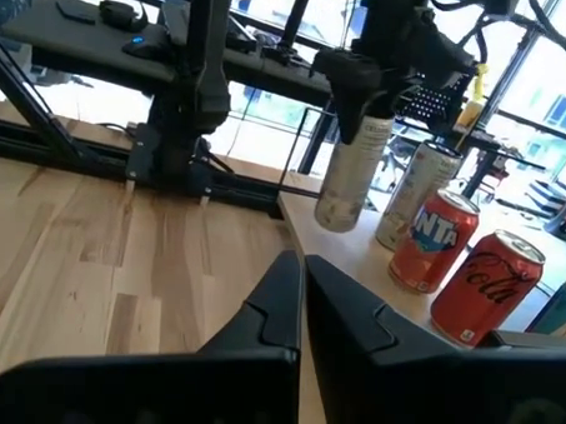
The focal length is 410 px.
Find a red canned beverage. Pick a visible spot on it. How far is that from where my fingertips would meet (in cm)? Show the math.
Where the fingertips would meet: pixel (311, 269), depth ≈ 10.9 cm
Red canned beverage: pixel (446, 219), depth ≈ 45.5 cm
Ahead = object depth − fingertip depth = 45.5 − 10.9 = 34.6 cm
Right of the fingertips ≈ 18.6 cm
Down from the fingertips ≈ 0.3 cm
Straight-line distance = √(ahead² + right² + down²) = √(34.6² + 18.6² + 0.3²) = 39.3 cm
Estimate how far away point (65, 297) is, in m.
0.375
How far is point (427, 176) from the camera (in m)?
0.529
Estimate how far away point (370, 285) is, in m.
0.486
